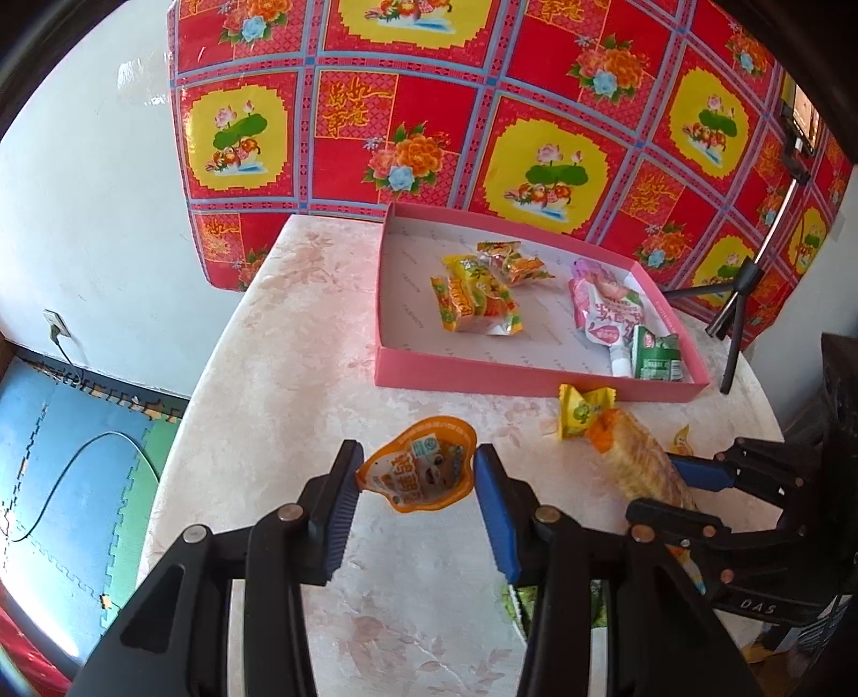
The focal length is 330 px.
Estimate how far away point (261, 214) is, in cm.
28.0
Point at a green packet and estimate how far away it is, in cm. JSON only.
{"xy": [657, 356], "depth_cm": 19.5}
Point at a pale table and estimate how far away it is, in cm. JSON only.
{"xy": [300, 375], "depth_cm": 17.1}
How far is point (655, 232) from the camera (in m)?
0.261
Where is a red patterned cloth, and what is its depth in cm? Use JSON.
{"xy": [482, 106], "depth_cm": 19.9}
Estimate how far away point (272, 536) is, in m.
0.065
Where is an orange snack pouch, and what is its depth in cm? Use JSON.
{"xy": [416, 464], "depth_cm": 10.4}
